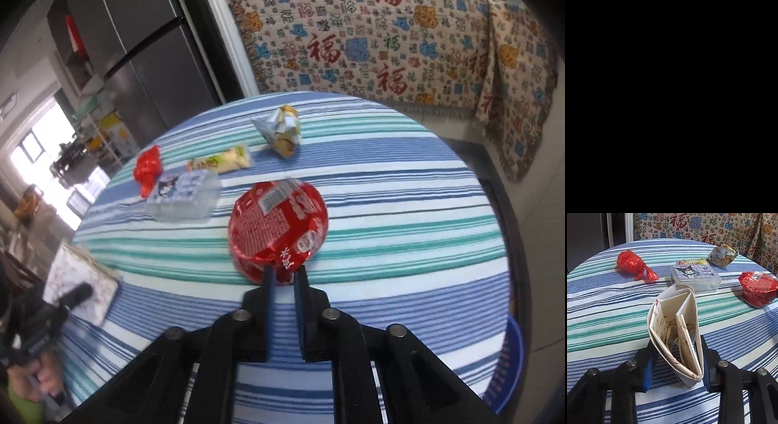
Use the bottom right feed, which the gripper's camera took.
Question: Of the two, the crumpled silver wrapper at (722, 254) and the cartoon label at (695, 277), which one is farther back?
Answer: the crumpled silver wrapper

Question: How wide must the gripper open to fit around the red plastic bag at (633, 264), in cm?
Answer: approx. 3.5cm

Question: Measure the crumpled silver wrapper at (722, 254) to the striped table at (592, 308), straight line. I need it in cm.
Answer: approx. 30.9cm

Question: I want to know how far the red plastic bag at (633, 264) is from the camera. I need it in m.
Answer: approx. 0.236m

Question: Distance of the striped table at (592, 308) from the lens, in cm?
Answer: approx. 17.9cm

